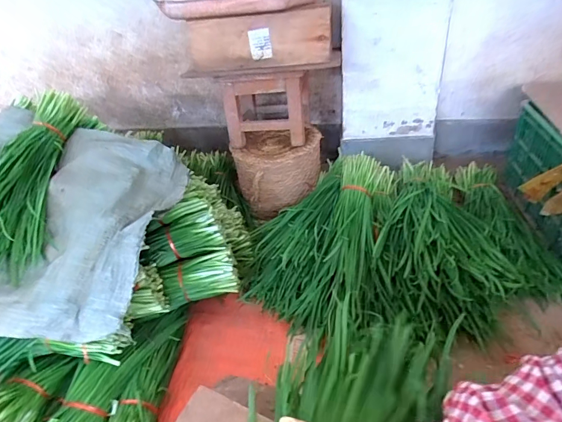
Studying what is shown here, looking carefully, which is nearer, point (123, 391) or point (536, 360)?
point (536, 360)

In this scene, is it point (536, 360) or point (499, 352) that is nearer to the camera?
point (536, 360)

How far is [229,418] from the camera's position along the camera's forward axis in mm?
445

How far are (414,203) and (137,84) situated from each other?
108.2cm

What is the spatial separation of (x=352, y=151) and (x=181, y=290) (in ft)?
2.448

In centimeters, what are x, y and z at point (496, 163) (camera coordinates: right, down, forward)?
(73.2, -16.1, 129.2)

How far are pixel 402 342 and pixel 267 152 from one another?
748 millimetres

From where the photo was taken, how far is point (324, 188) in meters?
1.015

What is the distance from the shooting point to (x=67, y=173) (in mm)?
783

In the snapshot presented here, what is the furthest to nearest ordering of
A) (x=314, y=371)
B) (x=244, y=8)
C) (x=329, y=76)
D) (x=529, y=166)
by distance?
(x=329, y=76) > (x=529, y=166) > (x=244, y=8) > (x=314, y=371)

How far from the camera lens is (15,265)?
684 millimetres

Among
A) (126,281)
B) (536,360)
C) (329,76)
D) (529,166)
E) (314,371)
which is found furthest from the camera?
(329,76)

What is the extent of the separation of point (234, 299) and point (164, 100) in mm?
868

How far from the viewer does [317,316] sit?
794 millimetres

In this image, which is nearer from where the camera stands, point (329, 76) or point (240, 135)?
point (240, 135)

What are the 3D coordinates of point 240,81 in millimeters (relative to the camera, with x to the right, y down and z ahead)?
(-111, -351, 1003)

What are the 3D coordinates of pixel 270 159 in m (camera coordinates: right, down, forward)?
(-0.032, -0.148, 1.063)

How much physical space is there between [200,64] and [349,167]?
48.2 centimetres

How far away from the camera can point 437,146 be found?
51.26 inches

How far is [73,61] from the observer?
4.501 ft

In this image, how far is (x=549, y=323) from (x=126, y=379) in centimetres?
86.8

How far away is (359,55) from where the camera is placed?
1.088 metres

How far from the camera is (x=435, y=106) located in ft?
3.723
